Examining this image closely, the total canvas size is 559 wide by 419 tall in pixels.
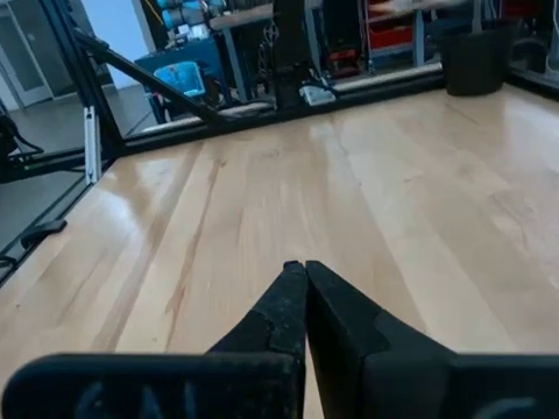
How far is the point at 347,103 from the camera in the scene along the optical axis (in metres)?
0.728

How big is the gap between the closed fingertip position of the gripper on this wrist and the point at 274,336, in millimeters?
48

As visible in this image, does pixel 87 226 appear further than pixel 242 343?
Yes

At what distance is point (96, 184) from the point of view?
648 millimetres

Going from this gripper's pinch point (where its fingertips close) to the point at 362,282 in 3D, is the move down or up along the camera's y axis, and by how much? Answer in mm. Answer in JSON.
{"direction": "down", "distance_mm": 40}

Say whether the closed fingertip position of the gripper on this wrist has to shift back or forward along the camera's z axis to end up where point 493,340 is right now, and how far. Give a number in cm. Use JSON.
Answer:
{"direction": "forward", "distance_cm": 13.2}

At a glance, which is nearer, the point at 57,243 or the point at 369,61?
the point at 57,243

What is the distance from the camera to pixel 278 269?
1.131ft

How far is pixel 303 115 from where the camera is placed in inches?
28.96

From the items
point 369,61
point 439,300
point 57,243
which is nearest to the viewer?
point 439,300

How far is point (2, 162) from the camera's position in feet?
2.490

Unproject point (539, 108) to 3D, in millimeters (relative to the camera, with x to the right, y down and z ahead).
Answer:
(367, -143, 543)

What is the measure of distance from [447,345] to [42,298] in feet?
1.246

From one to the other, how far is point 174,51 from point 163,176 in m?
2.306

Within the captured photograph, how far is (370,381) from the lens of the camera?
0.056 m

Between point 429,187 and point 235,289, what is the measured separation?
0.238m

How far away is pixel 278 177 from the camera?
517 mm

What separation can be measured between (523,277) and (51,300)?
42.3 cm

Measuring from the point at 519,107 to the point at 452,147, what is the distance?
165 millimetres

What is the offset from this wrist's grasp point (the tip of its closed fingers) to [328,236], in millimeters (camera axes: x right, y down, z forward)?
(42, 8, 264)

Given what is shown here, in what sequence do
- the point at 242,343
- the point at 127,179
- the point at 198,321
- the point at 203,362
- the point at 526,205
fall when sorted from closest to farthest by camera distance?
the point at 203,362, the point at 242,343, the point at 198,321, the point at 526,205, the point at 127,179

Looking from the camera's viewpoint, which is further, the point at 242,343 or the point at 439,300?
the point at 439,300

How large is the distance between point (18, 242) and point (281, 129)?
46.0 cm

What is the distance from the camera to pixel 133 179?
633 millimetres

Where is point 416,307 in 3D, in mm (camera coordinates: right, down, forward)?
(99, 71, 276)

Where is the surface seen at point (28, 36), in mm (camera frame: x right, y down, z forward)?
(-2933, -2021, 4248)

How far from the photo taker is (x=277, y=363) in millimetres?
34
